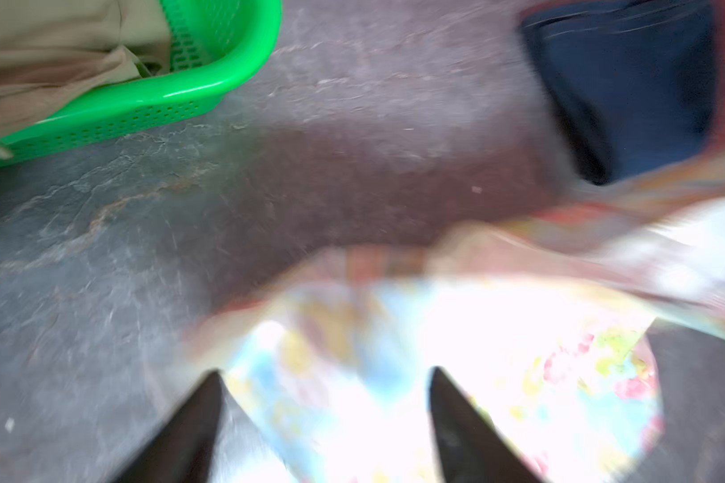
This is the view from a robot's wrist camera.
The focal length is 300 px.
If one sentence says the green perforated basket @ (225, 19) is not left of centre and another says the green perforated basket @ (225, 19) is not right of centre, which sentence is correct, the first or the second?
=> The second
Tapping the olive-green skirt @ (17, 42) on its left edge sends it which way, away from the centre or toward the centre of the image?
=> Toward the centre
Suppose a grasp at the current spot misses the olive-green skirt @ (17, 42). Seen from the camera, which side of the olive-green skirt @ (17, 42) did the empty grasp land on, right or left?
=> Right
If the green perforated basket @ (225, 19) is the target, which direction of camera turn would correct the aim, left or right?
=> Left
